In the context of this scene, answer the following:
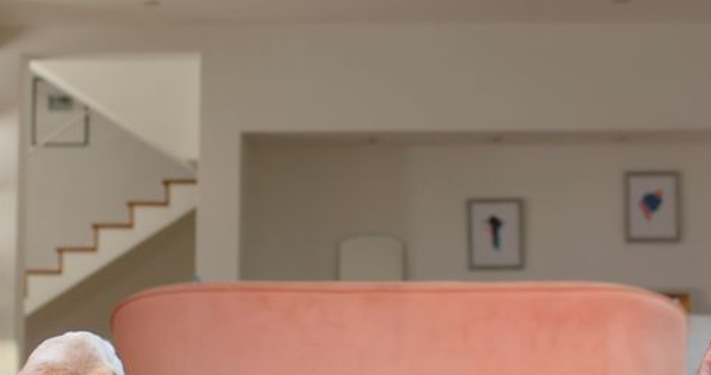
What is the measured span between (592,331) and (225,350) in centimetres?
98

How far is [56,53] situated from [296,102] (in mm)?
1439

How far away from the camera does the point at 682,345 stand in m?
4.57

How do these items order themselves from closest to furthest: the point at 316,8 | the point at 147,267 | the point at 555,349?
1. the point at 555,349
2. the point at 316,8
3. the point at 147,267

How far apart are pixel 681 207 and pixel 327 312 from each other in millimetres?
6143

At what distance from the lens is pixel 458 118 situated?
960cm

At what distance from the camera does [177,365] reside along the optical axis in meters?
4.37

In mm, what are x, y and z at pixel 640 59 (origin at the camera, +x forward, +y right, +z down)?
(9569, 1656, -745)

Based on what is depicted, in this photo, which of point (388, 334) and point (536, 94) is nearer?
point (388, 334)

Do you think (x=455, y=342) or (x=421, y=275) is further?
(x=421, y=275)

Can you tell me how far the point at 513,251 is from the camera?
1020 centimetres

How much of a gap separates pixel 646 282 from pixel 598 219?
1.60 ft

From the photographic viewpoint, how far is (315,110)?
960 cm

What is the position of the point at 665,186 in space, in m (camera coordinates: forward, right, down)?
(10.22, 1.92, -0.01)

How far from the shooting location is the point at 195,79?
35.7 ft

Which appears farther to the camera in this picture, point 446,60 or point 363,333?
point 446,60

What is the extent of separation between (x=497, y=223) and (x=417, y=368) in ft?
19.4

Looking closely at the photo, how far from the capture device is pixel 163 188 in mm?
11241

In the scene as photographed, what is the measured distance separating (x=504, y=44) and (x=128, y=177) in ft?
9.99

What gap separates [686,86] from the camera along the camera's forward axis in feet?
31.4

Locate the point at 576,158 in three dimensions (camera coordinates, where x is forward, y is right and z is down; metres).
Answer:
(10.28, 1.38, -0.18)

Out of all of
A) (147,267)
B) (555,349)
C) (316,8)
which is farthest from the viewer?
(147,267)

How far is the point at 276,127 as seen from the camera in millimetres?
9606
